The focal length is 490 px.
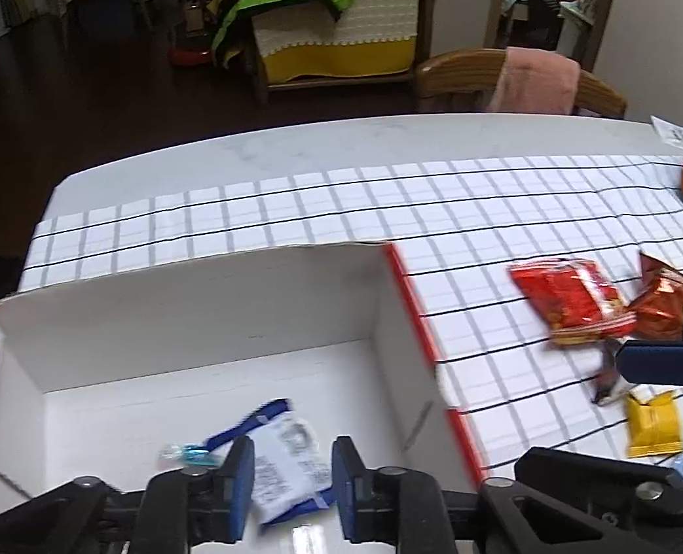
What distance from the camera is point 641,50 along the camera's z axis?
1.005m

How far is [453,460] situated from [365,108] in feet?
6.307

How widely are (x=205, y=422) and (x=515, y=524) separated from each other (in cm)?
29.5

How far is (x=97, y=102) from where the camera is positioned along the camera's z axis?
2.079 meters

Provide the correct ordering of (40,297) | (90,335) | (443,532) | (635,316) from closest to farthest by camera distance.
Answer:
(443,532) → (40,297) → (90,335) → (635,316)

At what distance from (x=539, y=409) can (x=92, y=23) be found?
3.744 metres

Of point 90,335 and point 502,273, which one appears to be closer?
point 90,335

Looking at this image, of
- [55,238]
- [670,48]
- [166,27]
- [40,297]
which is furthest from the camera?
[166,27]

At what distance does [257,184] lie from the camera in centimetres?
52.0

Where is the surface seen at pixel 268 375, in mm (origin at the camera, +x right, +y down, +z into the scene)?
(-54, 74, 362)

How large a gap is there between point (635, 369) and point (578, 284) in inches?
10.33

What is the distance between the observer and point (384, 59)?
1.914m

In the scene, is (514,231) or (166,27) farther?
(166,27)

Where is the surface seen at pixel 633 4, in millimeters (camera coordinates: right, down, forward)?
(776, -732, 973)

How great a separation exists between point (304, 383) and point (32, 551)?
309 millimetres

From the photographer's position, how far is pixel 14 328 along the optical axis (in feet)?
0.905

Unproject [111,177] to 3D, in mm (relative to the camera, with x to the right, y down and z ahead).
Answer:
(-265, -123, 525)

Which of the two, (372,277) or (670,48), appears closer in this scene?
(372,277)

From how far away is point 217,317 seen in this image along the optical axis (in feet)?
1.076

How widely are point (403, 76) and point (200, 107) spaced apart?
2.909 ft

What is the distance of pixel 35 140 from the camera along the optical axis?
1861 mm

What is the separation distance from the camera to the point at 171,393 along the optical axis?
1.129 ft

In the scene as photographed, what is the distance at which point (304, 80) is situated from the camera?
6.358 feet
